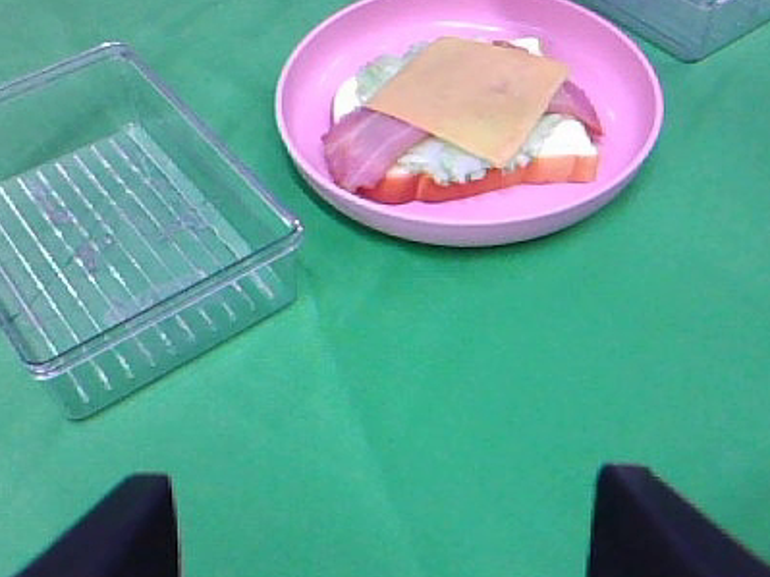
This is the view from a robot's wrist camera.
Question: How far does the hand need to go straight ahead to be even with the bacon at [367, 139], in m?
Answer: Approx. 0.398 m.

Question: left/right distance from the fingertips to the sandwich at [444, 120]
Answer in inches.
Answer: Right: 1.6 in.

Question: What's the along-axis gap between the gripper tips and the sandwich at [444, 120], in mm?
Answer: Approx. 401 mm.

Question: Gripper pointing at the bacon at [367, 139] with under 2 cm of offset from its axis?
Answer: No.

